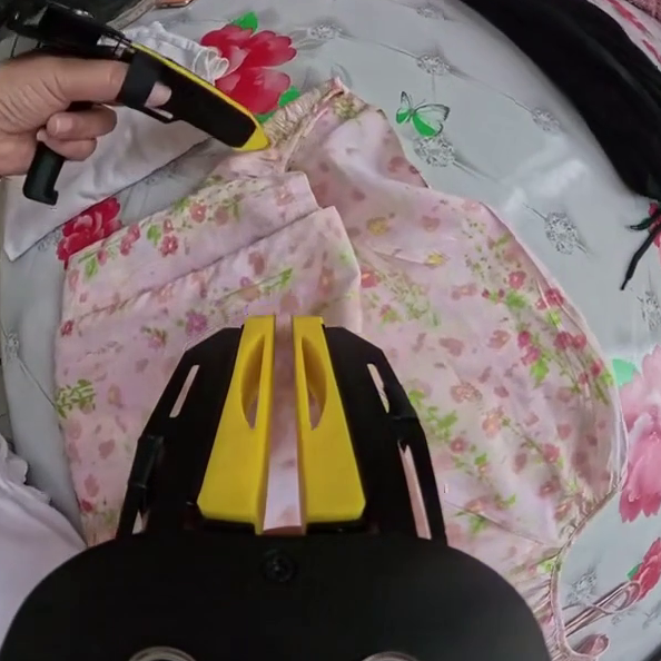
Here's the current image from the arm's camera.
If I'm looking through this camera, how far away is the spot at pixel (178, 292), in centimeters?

~19.1 cm

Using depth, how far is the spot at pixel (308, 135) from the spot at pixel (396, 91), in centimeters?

~9.7 cm

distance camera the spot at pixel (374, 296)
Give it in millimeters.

~198 mm

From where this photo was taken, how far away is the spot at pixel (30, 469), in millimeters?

~180 mm

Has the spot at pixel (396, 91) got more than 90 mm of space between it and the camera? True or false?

true

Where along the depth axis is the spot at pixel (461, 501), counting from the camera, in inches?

~7.0 in

